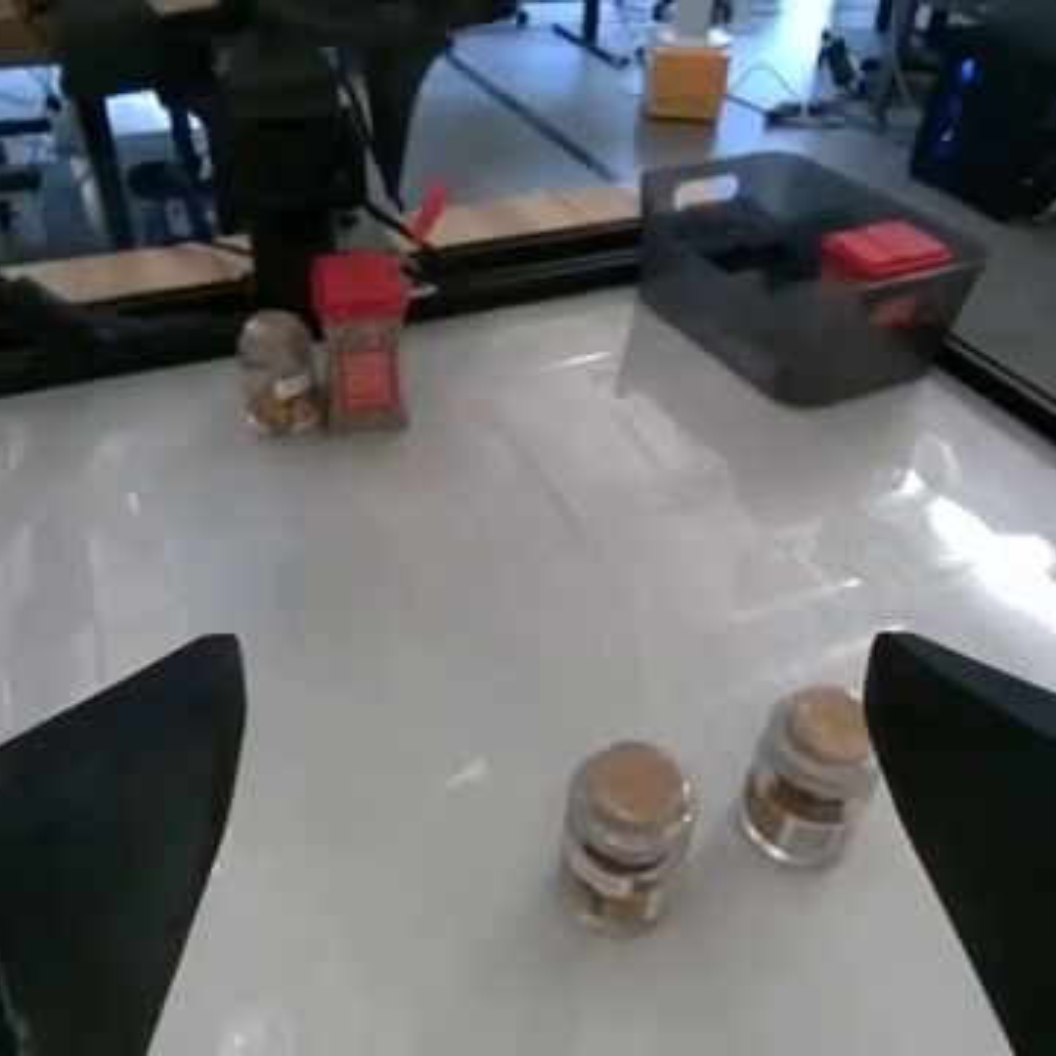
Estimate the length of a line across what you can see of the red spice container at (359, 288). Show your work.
Real size ≈ 9.3 cm
Edge pixels: (359, 253), (359, 426)
Size in the image = 426 − 253 = 173 px
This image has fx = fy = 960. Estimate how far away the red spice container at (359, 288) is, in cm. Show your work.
Distance from the camera = focal length × real size ÷ size in the image = 960 × 9.3 ÷ 173 = 51.6 cm
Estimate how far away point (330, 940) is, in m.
0.316
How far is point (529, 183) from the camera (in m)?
3.240
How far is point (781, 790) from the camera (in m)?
0.326
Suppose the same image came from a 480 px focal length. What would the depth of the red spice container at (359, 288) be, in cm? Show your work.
Distance from the camera = focal length × real size ÷ size in the image = 480 × 9.3 ÷ 173 = 25.8 cm
